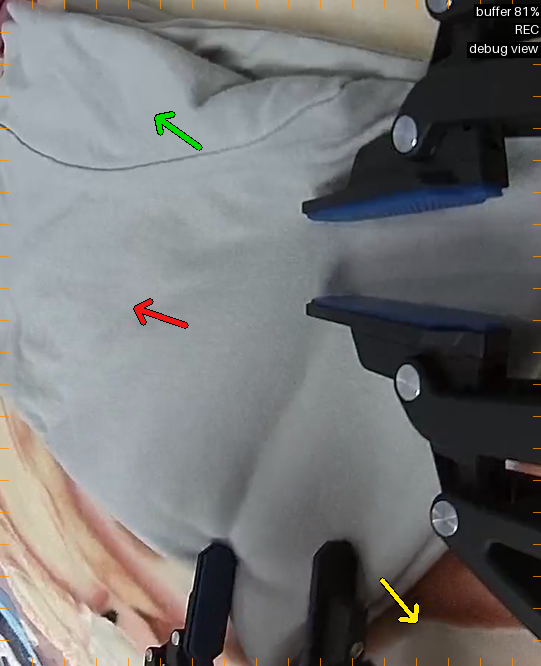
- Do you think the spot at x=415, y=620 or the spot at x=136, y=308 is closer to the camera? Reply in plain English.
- The spot at x=415, y=620.
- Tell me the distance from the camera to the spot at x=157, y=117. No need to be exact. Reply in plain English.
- Roughly 128 millimeters.
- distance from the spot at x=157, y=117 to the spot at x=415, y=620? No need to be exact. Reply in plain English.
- Somewhere around 182 millimeters.
